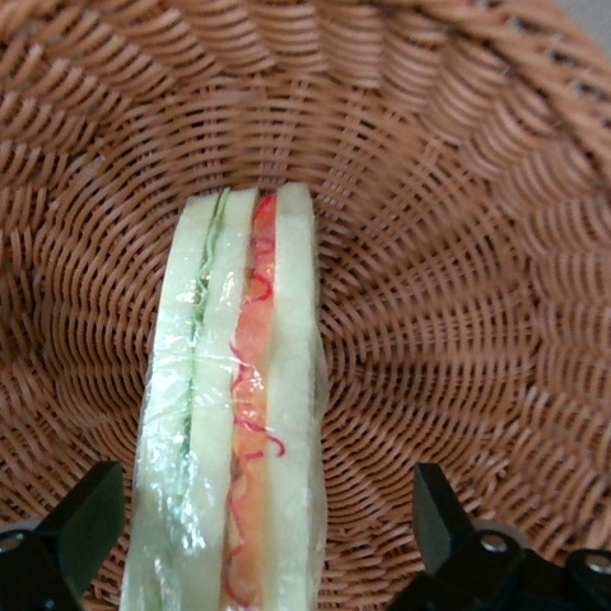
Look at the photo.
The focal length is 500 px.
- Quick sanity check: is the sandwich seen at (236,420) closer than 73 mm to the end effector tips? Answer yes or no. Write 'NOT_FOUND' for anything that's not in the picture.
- yes
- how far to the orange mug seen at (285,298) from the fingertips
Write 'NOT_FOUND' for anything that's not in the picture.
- NOT_FOUND
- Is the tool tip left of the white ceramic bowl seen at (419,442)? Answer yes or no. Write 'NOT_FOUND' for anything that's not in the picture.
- NOT_FOUND
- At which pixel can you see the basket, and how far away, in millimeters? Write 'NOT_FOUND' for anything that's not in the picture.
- (509,255), 189 mm
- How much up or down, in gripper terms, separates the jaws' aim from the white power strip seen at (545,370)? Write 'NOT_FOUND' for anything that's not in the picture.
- NOT_FOUND
